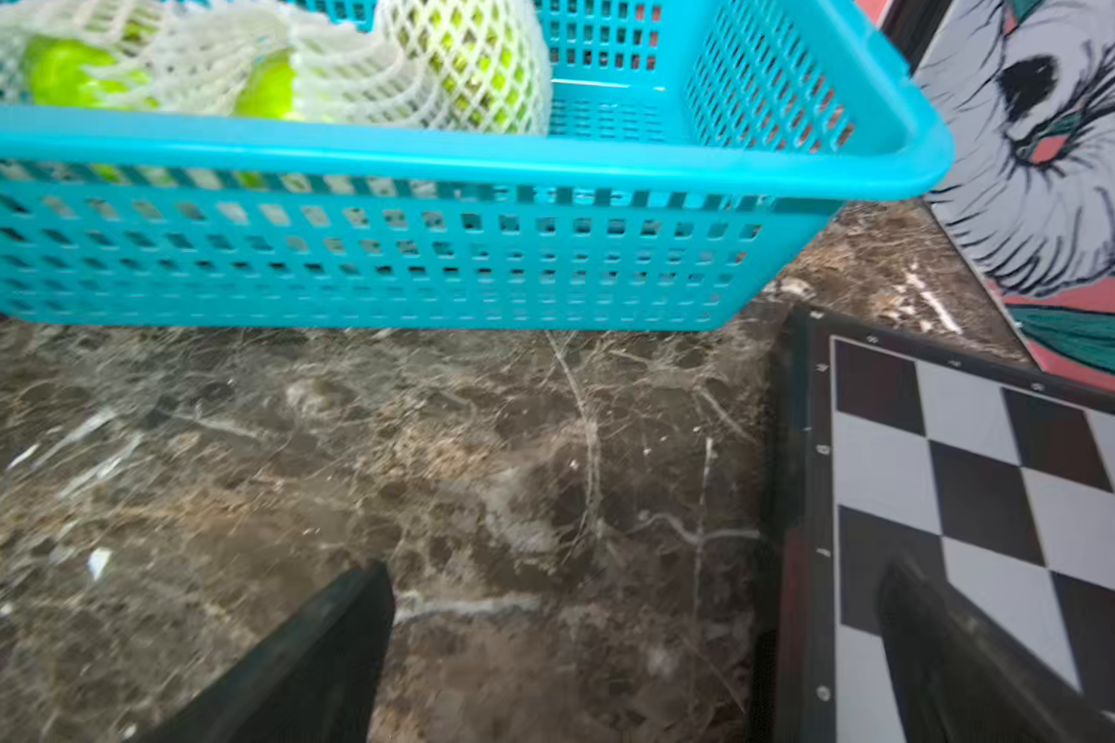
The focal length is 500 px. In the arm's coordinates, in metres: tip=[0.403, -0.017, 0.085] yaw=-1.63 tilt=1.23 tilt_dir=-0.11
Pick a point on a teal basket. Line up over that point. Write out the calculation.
Teal basket: at (739, 110)
Where the gripper would land: (597, 675)
Offset right in the picture ≈ 0.058 m
Offset up in the picture ≈ 0.218 m
Picture right, in the arm's axes = (cos(yaw), sin(yaw)) = (cos(-1.63), sin(-1.63)) = (-0.059, -0.998)
Picture up, in the arm's axes = (-sin(yaw), cos(yaw)) = (0.998, -0.059)
Move = offset right * picture right + offset up * picture up = 0.058 * (-0.059, -0.998) + 0.218 * (0.998, -0.059) = (0.214, -0.071) m
Goal = tip + move = (0.403, -0.017) + (0.214, -0.071) = (0.617, -0.088) m
Length of the move = sqrt(0.214^2 + (-0.071)^2) = 0.225 m
Lined up before moving (within 0.02 m)? 0.225 >= 0.02, so no
